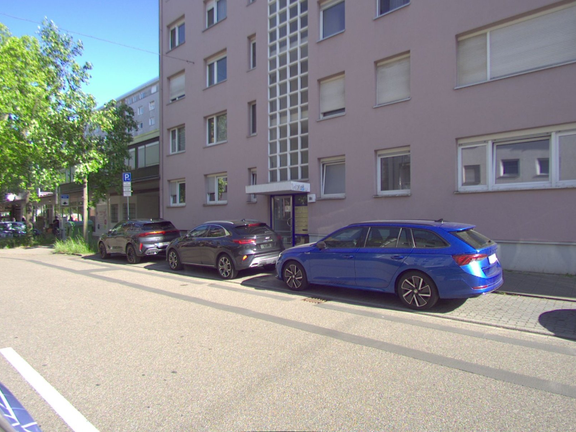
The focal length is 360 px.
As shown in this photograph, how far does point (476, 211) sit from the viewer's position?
30.8 ft

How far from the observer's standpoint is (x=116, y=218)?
92.8 ft

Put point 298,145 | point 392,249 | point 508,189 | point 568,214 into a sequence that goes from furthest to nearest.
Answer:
point 298,145 → point 508,189 → point 568,214 → point 392,249

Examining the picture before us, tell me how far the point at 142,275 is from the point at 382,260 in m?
7.04

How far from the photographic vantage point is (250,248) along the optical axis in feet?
29.8

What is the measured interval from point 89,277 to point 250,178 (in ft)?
24.3

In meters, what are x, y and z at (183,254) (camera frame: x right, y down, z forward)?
(-3.17, 1.13, 10.86)

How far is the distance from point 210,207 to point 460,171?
433 inches

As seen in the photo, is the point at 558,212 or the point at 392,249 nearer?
the point at 392,249

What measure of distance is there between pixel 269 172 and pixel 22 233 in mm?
17107

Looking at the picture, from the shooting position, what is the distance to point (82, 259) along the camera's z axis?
51.0 feet

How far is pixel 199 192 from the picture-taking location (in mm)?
17510

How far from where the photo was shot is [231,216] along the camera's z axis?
15.9 metres

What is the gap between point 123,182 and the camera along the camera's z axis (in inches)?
708

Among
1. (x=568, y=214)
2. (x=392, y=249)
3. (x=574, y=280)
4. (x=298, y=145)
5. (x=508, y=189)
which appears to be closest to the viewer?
(x=392, y=249)

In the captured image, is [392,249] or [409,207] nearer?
[392,249]

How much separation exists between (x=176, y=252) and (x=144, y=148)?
56.2 ft

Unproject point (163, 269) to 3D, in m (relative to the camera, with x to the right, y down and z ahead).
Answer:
(-4.01, 1.68, 11.59)

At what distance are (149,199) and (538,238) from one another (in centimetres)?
2677

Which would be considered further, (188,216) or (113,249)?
(188,216)

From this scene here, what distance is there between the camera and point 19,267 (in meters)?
12.6

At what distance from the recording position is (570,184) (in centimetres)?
830

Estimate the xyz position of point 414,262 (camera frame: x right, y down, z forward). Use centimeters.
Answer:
(212, 76, 602)
